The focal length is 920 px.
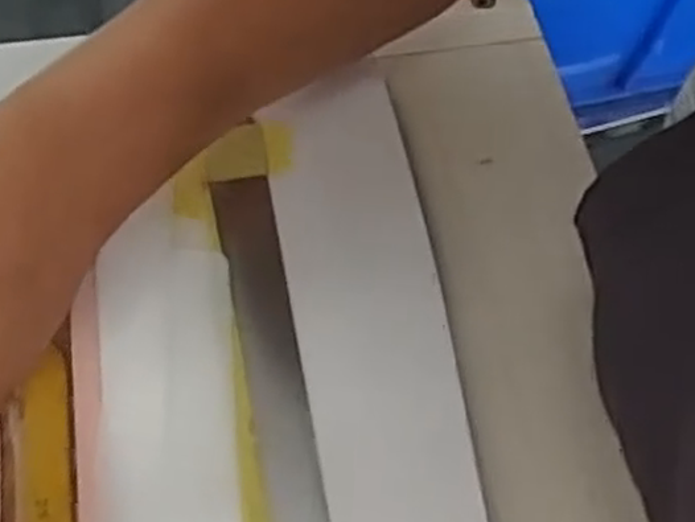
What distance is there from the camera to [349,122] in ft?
1.29

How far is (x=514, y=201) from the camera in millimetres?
396

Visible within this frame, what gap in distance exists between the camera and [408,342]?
14.38 inches

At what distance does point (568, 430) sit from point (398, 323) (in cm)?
6.9

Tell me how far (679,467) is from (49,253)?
0.615ft

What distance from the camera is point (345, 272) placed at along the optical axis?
37.1cm

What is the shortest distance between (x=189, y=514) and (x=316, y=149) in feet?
0.50

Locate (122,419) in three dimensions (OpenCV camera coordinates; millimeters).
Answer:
(-80, 56, 323)

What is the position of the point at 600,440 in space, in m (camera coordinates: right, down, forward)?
(0.086, 0.062, 0.357)

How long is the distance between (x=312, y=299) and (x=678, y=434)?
0.13 m

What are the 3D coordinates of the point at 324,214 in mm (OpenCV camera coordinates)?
(-10, -19, 376)

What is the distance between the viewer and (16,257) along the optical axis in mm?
267

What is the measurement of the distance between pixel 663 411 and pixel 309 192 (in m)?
0.15

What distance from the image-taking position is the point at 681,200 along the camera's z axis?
0.27 meters

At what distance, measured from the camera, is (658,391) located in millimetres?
287

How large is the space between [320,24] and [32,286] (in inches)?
5.35

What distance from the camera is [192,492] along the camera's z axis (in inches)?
12.62

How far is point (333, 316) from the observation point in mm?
362
